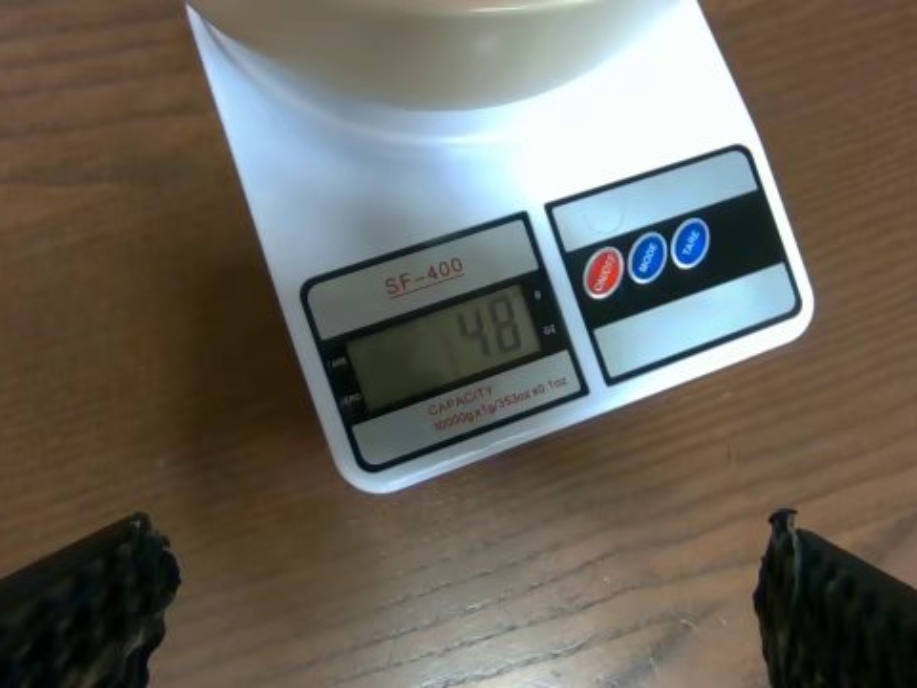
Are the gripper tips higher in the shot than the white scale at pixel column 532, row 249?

No.

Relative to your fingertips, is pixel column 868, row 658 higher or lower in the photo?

Lower.

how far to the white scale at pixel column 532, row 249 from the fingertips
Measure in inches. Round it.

About 4 in.

